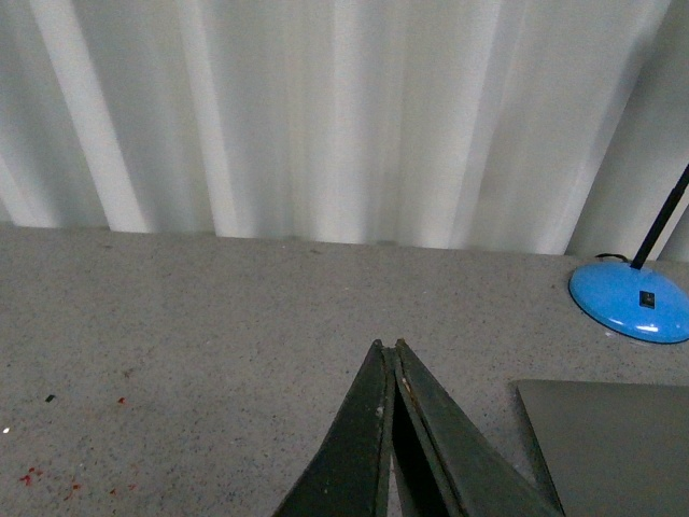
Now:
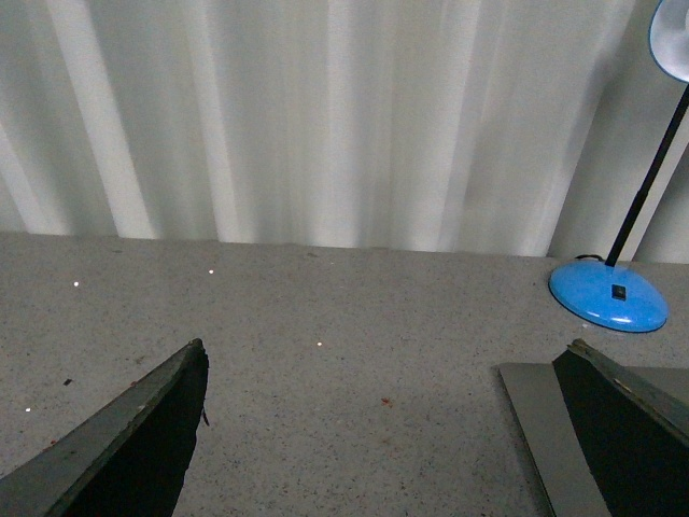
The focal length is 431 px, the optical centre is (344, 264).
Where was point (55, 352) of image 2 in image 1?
[38, 363]
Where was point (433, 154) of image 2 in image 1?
[447, 145]
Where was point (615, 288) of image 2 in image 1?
[643, 294]
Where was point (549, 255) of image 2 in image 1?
[568, 253]
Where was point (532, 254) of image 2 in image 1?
[550, 252]
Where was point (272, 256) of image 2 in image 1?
[273, 253]
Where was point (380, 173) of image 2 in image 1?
[389, 165]
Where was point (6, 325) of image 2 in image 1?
out of view
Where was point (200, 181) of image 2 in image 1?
[195, 172]
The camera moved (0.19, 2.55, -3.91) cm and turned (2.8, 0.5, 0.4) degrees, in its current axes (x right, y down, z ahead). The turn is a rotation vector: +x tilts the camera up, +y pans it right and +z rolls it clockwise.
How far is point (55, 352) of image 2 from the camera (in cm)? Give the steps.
In image 1: (38, 363)
Lens distortion: small
Without the rotation = (38, 363) rotated by (-2.8, -0.5, -0.4) degrees = (29, 388)
Parallax in y = 388 - 352 = 36 px
Pixels from centre = 388 - 264 = 124 px
Depth = (focal length * move down - pixels from centre * move ahead) / parallax = (431 * 2.55 - 124 * (-3.91)) / 36 = (1099.05 - (-484.84)) / 36 = 1583.89 / 36 = 44.0 cm
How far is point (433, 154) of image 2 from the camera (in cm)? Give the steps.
In image 1: (447, 145)
Lens distortion: small
Without the rotation = (447, 145) rotated by (-2.8, -0.5, -0.4) degrees = (441, 167)
Parallax in y = 167 - 154 = 13 px
Pixels from centre = 167 - 264 = -97 px
Depth = (focal length * move down - pixels from centre * move ahead) / parallax = (431 * 2.55 - (-97) * (-3.91)) / 13 = (1099.05 - 379.27) / 13 = 719.78 / 13 = 55.4 cm
